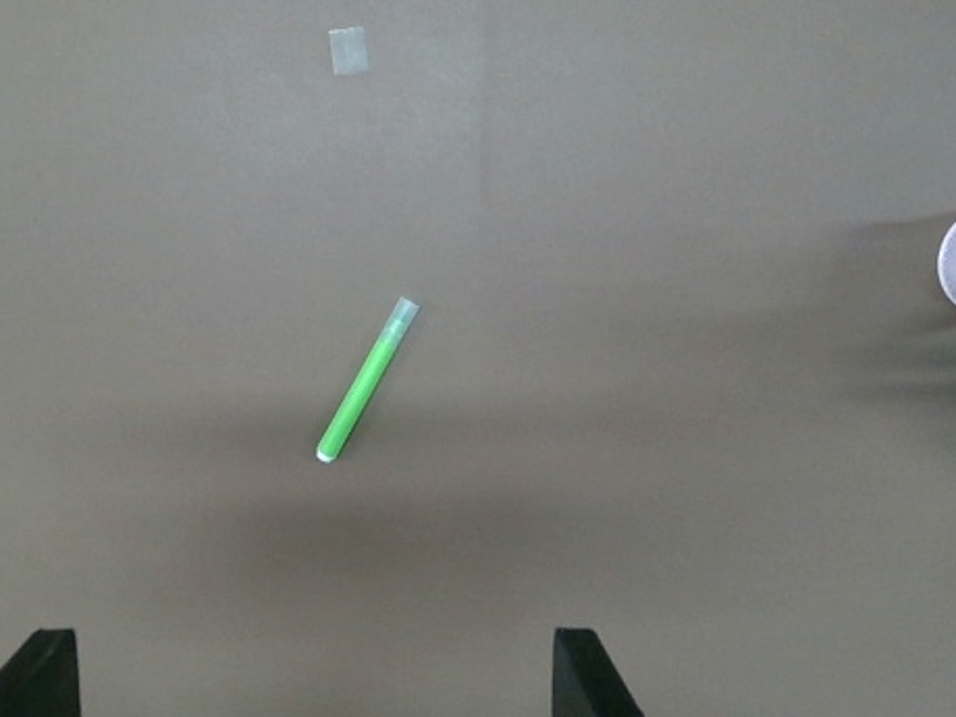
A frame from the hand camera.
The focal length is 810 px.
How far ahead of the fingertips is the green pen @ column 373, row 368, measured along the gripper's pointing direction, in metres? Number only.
0.416
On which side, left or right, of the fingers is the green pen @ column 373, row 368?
right
